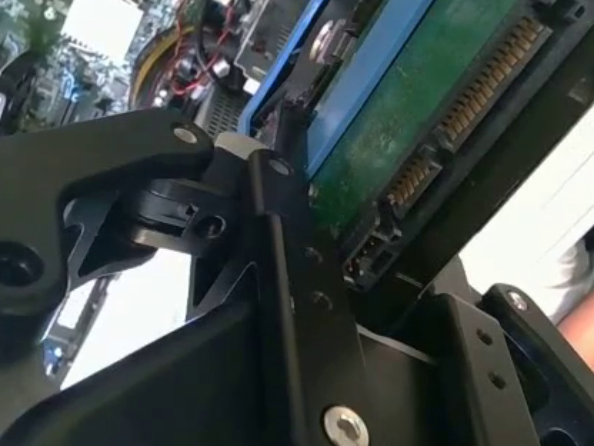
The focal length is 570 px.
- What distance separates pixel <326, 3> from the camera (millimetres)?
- 172 mm
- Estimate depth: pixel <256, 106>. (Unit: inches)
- 7.6 in
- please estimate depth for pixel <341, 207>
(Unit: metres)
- 0.120 m
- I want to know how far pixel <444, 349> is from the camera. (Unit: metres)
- 0.099 m
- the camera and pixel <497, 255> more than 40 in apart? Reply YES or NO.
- NO
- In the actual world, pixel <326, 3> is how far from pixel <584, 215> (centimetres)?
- 41.1 cm
